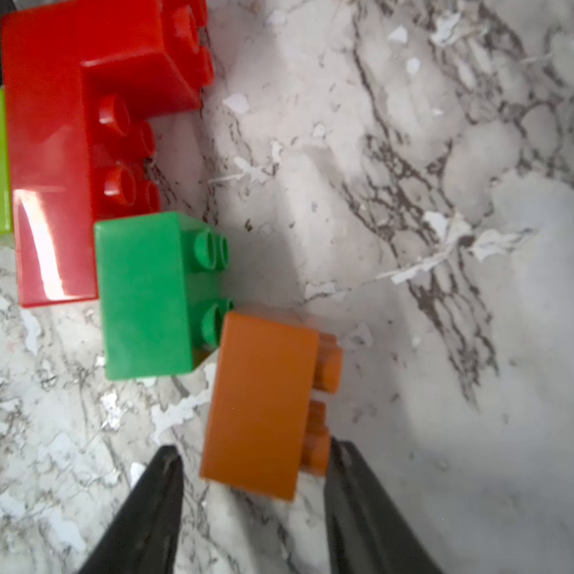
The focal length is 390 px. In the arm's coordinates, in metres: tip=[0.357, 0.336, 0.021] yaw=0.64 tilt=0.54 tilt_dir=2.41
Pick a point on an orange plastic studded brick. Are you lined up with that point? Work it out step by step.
Orange plastic studded brick: pixel (258, 403)
Spot straight below the gripper: (252, 447)
Gap right in the picture: about 0.005 m
Gap up in the picture: about 0.021 m
Picture right, in the arm's axes = (cos(yaw), sin(yaw)) = (cos(0.64), sin(0.64)) = (0.802, 0.597)
Picture up, in the arm's axes = (-sin(yaw), cos(yaw)) = (-0.597, 0.802)
Move = gap right * picture right + gap up * picture up = 0.005 * (0.802, 0.597) + 0.021 * (-0.597, 0.802) = (-0.009, 0.020) m
Target = tip + move = (0.357, 0.336) + (-0.009, 0.020) = (0.348, 0.356) m
Distance to move = sqrt((-0.009)^2 + 0.020^2) = 0.022 m
Lined up (within 0.02 m)? 0.022 >= 0.02, so no
